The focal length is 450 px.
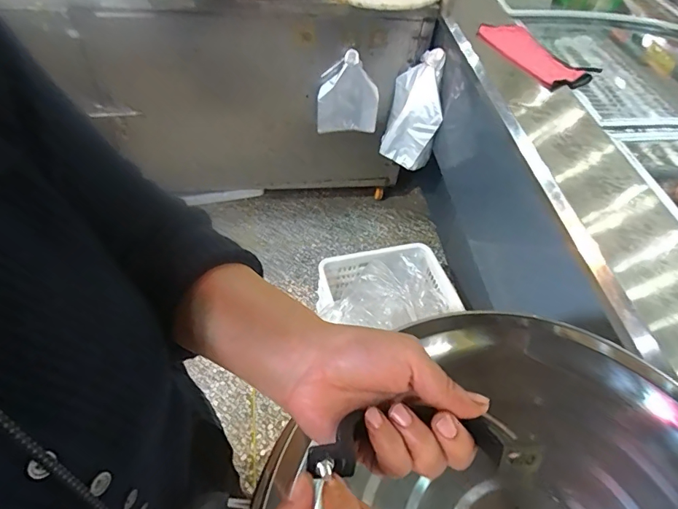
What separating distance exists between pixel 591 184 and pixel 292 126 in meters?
0.99

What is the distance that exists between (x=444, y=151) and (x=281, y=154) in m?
0.57

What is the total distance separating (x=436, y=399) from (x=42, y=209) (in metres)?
0.23

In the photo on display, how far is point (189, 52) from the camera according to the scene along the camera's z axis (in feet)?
4.70

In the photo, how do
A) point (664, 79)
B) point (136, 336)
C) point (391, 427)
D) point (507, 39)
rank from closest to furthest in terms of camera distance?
point (391, 427), point (136, 336), point (507, 39), point (664, 79)

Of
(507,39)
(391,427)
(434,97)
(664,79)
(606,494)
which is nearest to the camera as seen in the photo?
(391,427)

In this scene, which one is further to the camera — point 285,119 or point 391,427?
point 285,119

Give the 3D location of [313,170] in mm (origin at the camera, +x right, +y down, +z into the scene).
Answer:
(-95, -308, 1640)

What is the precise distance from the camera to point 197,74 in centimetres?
147.8

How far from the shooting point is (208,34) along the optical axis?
4.575 ft

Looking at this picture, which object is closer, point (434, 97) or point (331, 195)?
point (434, 97)

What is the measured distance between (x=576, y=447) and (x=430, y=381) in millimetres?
259

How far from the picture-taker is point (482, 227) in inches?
58.84

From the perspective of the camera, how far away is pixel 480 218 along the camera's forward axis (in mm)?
1490

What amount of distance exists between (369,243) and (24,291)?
1.65 m

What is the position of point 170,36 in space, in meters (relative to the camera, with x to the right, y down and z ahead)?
(-0.527, -0.683, 1.406)

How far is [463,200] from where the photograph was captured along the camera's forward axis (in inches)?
60.01

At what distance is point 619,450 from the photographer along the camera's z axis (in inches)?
15.93

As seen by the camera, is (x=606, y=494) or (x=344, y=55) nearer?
(x=606, y=494)

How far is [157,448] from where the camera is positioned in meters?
0.28

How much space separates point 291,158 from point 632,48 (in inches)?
57.24

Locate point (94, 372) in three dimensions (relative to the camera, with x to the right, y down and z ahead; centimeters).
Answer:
(-12.4, 6.0, 22.8)

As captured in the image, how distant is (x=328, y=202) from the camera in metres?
1.96
